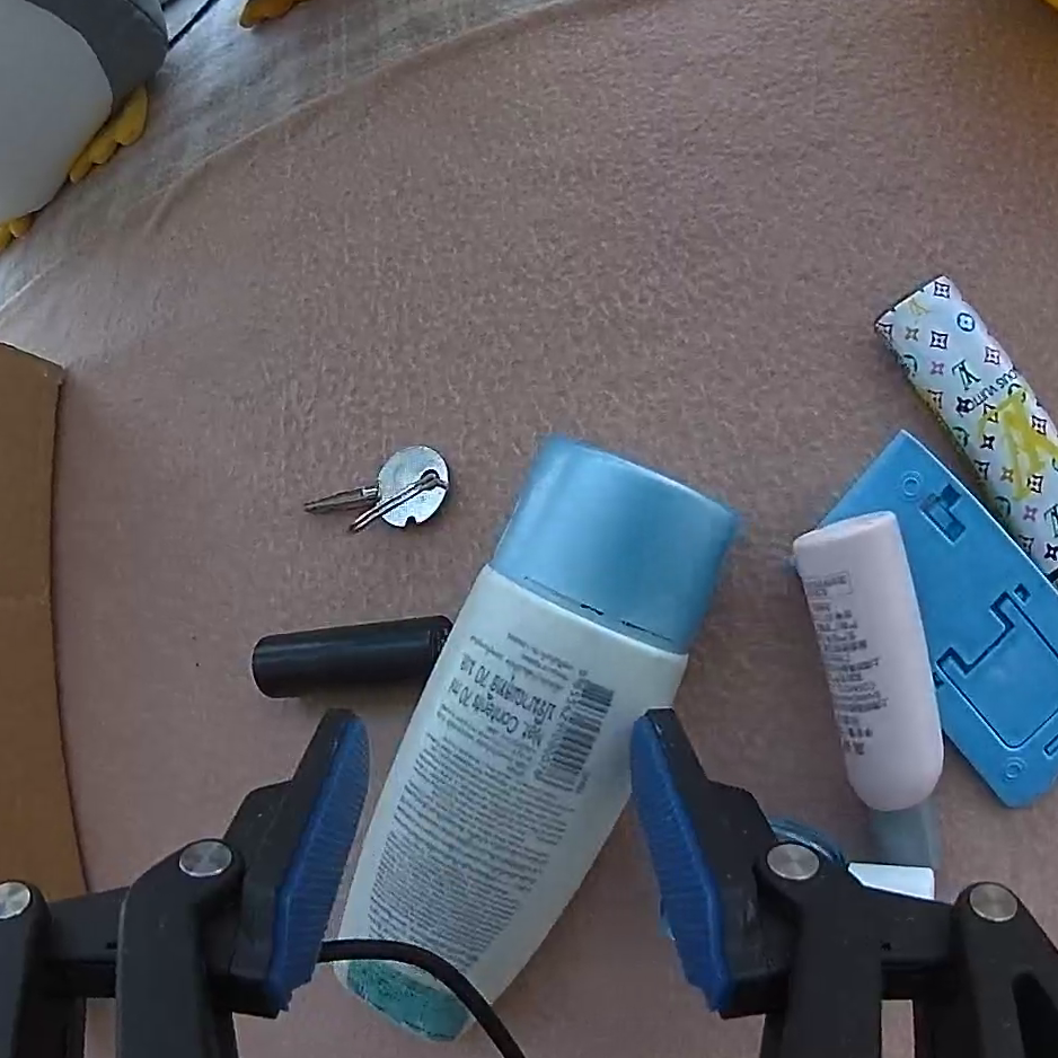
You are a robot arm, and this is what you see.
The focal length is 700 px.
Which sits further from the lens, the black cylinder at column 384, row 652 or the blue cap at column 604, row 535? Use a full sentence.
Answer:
Comparing the blue cap at column 604, row 535 with the black cylinder at column 384, row 652, the object at greater depth is the black cylinder.
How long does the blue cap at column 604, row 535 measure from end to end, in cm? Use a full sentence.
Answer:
The actual length of the blue cap at column 604, row 535 is close to 4.0 cm.
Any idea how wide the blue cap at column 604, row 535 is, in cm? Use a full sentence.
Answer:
The real width of the blue cap at column 604, row 535 is roughly 2.9 cm.
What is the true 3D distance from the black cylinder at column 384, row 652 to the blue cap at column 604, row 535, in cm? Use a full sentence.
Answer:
A string stretched from the black cylinder at column 384, row 652 to the blue cap at column 604, row 535 would measure 6.2 cm.
